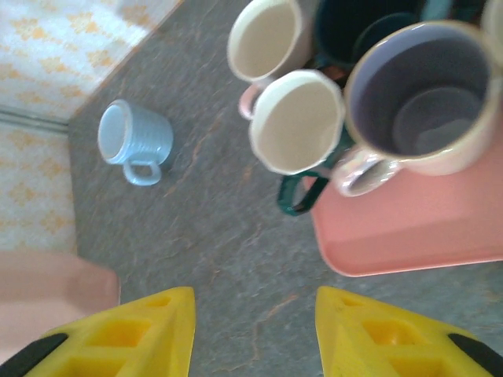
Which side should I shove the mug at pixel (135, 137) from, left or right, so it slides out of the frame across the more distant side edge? Left
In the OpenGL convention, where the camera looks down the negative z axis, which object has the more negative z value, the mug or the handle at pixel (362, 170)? The mug
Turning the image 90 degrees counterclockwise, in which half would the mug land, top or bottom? Bottom
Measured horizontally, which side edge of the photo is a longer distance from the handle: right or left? Left
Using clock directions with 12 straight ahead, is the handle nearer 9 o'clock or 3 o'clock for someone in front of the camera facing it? 9 o'clock
